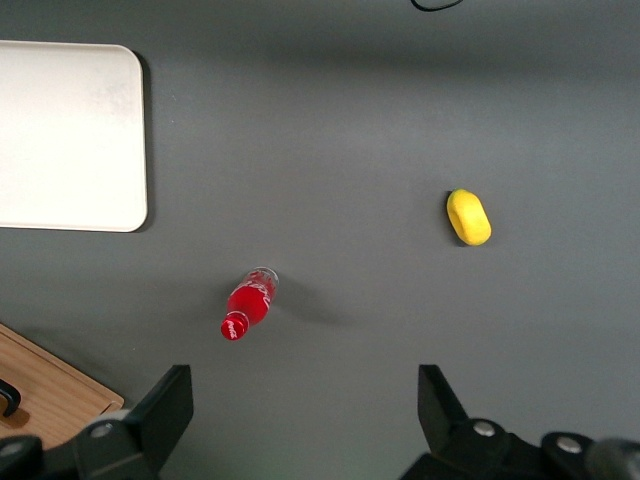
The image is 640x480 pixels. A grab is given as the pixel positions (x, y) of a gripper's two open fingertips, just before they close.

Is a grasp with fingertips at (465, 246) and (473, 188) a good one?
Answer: Yes

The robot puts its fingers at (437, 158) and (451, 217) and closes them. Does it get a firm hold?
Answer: No

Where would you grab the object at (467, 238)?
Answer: [[452, 243], [478, 191]]

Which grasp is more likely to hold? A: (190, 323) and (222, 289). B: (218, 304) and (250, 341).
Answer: B

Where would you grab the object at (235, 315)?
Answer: [[220, 309], [257, 330]]

